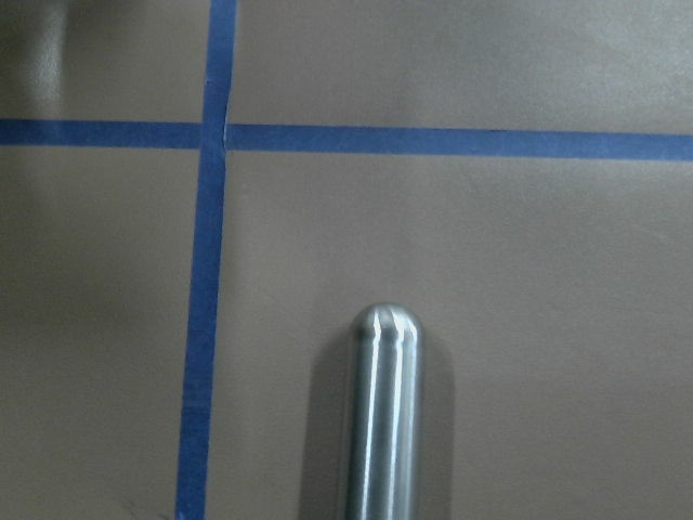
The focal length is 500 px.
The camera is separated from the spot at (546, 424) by 16.4 cm.
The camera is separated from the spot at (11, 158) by 17.9 cm.
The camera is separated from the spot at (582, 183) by 17.5 cm.
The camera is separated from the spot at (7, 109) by 18.1 cm.
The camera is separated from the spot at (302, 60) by 18.3 cm.
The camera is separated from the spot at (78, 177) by 17.8 cm.
